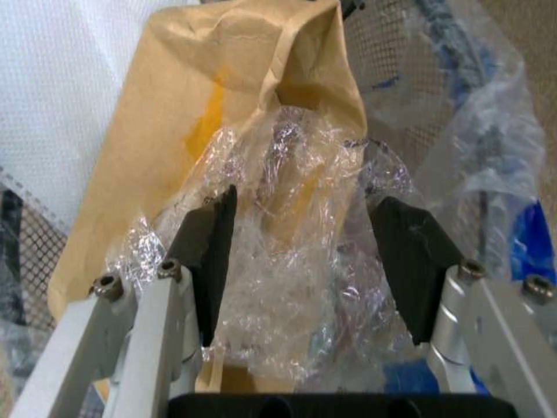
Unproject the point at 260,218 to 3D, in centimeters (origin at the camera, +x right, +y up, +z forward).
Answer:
(-1.0, -0.4, 14.6)

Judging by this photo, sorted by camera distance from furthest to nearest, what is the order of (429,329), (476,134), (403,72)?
(403,72), (476,134), (429,329)

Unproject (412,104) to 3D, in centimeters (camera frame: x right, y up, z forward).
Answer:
(7.4, 4.3, 15.8)

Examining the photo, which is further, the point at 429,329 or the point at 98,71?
the point at 98,71

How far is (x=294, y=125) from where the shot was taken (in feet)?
0.485

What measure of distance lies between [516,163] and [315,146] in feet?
0.281

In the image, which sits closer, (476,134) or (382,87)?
(476,134)

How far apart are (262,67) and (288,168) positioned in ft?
0.133

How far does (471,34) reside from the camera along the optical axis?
0.427ft

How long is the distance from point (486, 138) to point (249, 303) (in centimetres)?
12.2

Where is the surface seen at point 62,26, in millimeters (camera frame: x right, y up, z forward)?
(-101, 64, 132)

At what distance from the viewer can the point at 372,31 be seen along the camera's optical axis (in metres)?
0.162

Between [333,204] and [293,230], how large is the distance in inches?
0.89

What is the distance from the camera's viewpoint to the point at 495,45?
0.130 m

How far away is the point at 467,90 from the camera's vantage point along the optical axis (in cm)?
12.8

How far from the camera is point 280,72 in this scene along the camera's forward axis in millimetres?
136

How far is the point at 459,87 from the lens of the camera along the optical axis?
131 millimetres

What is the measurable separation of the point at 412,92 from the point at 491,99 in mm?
40

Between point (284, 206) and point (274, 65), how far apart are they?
0.171ft

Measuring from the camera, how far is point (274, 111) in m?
0.148

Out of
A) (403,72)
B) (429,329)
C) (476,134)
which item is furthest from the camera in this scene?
(403,72)

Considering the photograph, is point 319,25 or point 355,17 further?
point 355,17

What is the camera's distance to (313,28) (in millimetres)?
127
